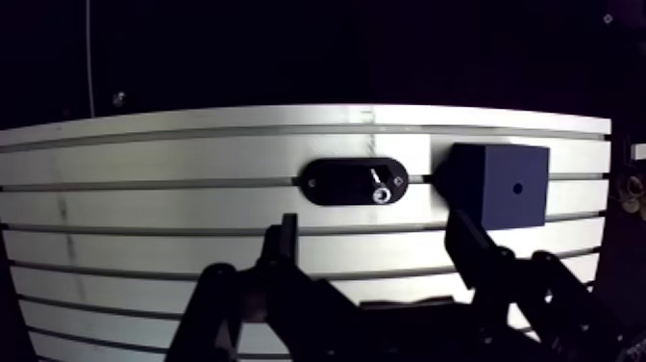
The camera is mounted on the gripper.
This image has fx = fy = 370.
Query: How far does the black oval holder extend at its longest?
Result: 0.108 metres.
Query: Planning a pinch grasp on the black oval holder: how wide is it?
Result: 0.045 metres.
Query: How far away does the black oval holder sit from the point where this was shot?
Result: 0.346 metres.
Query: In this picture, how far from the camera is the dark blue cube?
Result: 0.292 metres.
